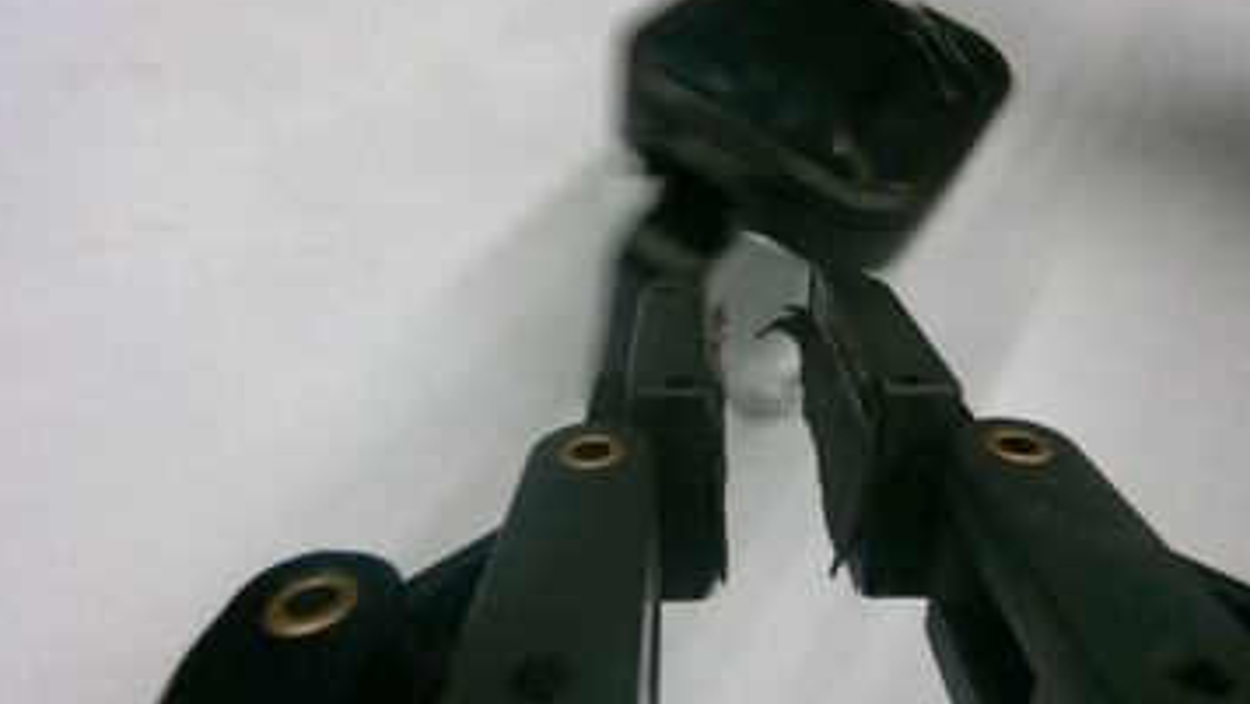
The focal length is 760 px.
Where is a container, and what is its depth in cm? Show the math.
Location: (814, 89)
Edge pixels: (669, 4), (945, 183)
Apparent span = √((945 − 669)² + (183 − 4)²) = 329 px
Actual span ≈ 6.8 cm
Distance from the camera = focal length × actual span ÷ apparent span = 760 × 6.8 ÷ 329 = 15.7 cm
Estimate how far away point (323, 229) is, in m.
0.224
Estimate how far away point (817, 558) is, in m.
0.193
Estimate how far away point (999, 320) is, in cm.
24.7
